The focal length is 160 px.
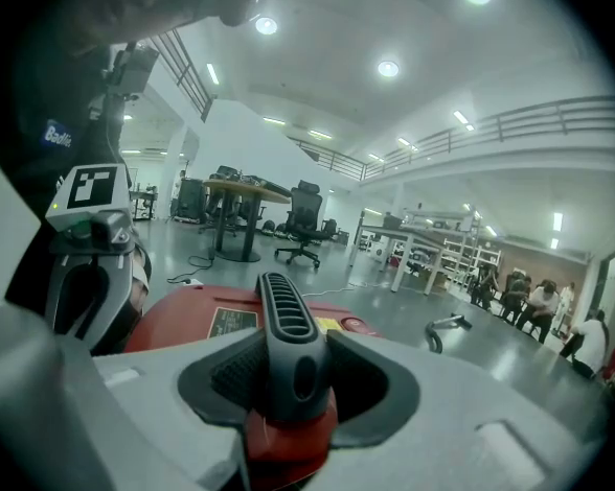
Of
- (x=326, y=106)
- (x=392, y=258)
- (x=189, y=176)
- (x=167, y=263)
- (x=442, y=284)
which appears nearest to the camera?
(x=167, y=263)

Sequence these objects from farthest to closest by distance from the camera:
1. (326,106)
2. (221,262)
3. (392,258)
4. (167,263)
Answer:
(326,106)
(392,258)
(221,262)
(167,263)

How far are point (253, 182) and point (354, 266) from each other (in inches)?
80.92

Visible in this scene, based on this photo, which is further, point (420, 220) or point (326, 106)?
point (326, 106)

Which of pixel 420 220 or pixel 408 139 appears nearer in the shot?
pixel 420 220

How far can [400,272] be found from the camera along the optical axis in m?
1.686

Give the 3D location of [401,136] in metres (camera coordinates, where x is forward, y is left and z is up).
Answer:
(5.301, -3.888, 4.510)

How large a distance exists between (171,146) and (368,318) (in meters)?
4.661

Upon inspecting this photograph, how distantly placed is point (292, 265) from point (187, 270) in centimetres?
111.2

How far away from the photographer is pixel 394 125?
487.4 centimetres

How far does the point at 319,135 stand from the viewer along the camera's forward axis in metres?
7.119

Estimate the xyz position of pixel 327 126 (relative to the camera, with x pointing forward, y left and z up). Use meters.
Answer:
(6.345, -0.985, 5.490)

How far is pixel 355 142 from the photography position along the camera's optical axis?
22.757 feet

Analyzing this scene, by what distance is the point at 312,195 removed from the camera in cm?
233.8

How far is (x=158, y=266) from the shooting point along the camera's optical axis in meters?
0.912

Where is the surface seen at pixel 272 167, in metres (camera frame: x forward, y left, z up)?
(3.718, 0.871, 1.978)

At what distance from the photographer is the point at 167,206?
9.253 ft

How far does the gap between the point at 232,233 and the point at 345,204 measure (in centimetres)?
485.5

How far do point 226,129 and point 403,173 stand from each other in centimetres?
478.0

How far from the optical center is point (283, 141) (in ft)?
12.244

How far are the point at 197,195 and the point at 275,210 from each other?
6.427ft

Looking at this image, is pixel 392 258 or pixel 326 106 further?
pixel 326 106

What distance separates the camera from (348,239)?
6.776 m
